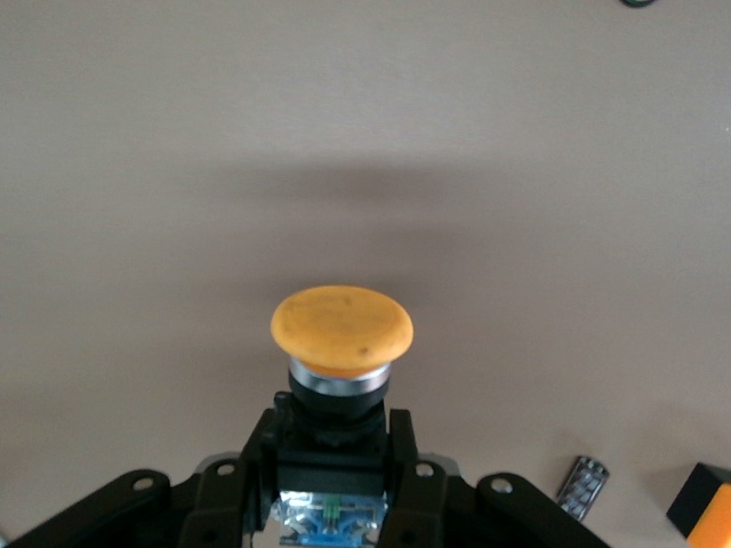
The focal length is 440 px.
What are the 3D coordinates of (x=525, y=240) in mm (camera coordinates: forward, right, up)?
(393, 140, 32)

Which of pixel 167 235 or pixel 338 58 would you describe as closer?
pixel 338 58

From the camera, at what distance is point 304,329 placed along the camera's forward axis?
0.385 feet

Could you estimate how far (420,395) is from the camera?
436 mm

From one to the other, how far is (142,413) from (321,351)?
0.403 meters

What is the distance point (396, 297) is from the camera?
1.331ft

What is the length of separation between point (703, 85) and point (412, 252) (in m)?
0.273

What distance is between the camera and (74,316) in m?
0.404

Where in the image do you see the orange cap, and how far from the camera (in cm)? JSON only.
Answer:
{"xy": [340, 329], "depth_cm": 11.9}

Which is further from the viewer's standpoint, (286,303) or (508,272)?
(508,272)

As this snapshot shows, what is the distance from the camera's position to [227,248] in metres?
0.389

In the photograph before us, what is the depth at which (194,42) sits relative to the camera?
1.120ft

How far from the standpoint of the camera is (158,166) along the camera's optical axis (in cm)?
36.7

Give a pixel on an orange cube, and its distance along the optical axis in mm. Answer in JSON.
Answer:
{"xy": [708, 507], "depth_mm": 445}

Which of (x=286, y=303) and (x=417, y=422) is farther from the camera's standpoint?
(x=417, y=422)

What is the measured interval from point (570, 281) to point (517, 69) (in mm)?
191

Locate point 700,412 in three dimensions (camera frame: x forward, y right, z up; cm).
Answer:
(45.0, 34.2, -14.1)

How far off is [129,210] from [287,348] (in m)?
0.327

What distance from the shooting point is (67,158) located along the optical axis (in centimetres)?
36.4
